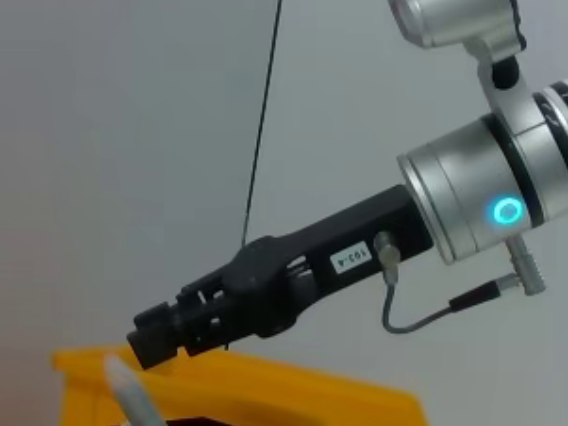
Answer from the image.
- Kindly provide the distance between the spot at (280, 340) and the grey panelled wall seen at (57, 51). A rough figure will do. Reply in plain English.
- Around 0.36 m.
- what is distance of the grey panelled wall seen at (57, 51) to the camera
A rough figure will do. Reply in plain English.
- About 0.75 m from the camera.
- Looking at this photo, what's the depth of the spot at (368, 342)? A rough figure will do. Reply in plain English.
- Roughly 0.97 m from the viewpoint.
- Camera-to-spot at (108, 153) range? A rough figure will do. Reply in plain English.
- Around 0.81 m.
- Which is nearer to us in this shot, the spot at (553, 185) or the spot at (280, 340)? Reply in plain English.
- The spot at (553, 185) sits closer.
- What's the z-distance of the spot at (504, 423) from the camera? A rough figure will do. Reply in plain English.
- 0.93 m from the camera.
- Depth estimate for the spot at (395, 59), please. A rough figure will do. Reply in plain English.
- About 0.97 m from the camera.
